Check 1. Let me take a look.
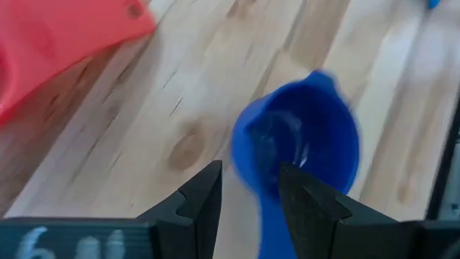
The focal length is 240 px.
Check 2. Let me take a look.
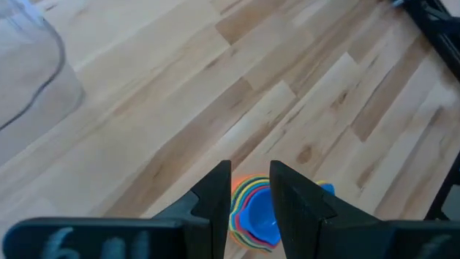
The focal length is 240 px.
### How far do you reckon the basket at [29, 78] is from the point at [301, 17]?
roughly 39.6 cm

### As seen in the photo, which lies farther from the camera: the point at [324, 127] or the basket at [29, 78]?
the point at [324, 127]

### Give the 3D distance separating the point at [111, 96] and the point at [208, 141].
roughly 13.3 cm

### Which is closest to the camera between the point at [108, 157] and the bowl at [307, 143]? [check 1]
the point at [108, 157]

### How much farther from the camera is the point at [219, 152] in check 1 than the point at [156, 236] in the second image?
12.4 cm

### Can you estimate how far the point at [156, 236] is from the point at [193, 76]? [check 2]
roughly 30.6 cm

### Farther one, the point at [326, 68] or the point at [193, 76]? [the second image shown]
the point at [326, 68]

